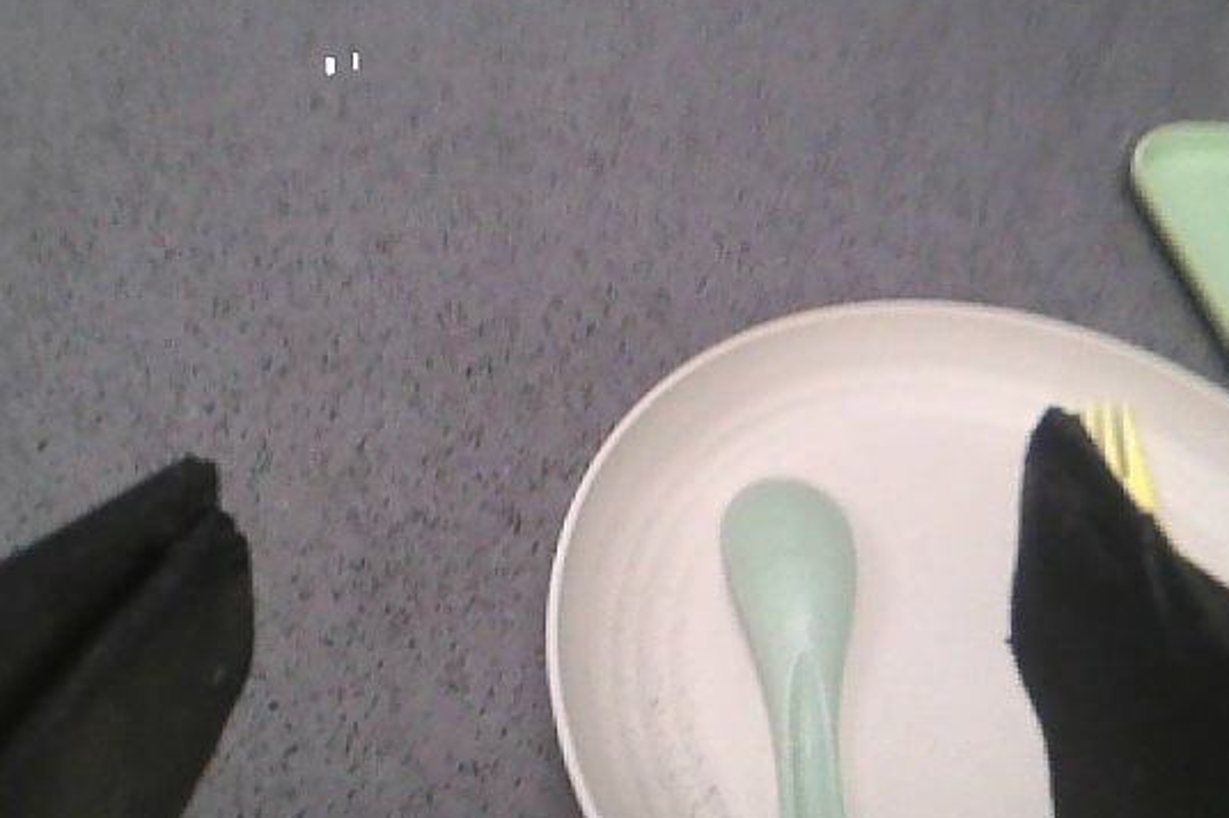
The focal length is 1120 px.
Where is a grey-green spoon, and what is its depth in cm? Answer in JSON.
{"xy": [783, 532], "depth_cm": 31.3}
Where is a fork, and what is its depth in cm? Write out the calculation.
Location: (1113, 418)
Edges: (1098, 402), (1154, 499)
Apparent size = √((1154 − 1098)² + (499 − 402)²) = 112 px
Physical size ≈ 3.3 cm
Depth = focal length × physical size / apparent size = 1120 × 3.3 / 112 = 33.0 cm
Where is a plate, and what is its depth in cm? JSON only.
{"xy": [904, 406], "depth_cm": 35.8}
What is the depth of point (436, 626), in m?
0.305
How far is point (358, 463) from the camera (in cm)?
34.2
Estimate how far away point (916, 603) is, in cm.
31.5
